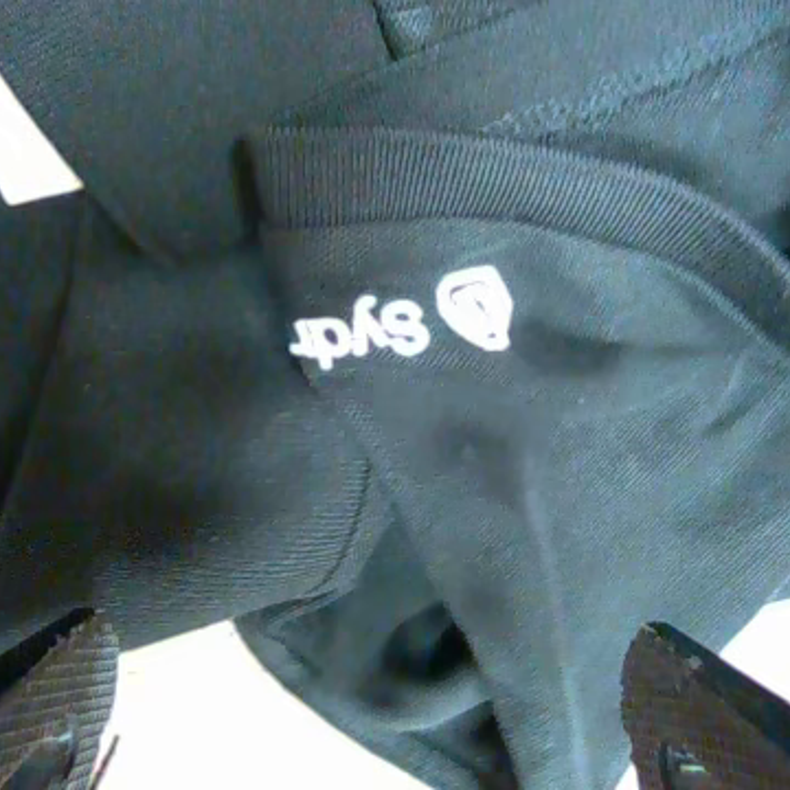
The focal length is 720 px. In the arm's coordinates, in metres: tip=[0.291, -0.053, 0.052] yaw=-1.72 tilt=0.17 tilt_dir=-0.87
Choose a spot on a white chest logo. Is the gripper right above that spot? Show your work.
White chest logo: at (369, 330)
Where the gripper would land: (339, 462)
Gap right in the picture ≈ 0.004 m
Gap up in the picture ≈ 0.033 m
Picture right, in the arm's axes = (cos(yaw), sin(yaw)) = (cos(-1.72), sin(-1.72)) = (-0.149, -0.989)
Picture up, in the arm's axes = (-sin(yaw), cos(yaw)) = (0.989, -0.149)
Move = gap right × picture right + gap up × picture up = 0.004 × (-0.149, -0.989) + 0.033 × (0.989, -0.149) = (0.032, -0.009) m
Target = tip + move = (0.291, -0.053) + (0.032, -0.009) = (0.323, -0.062) m
Distance to move = √(0.032² + (-0.009)²) = 0.033 m
Lined up (within 0.02 m)? 0.033 ≥ 0.02, so no
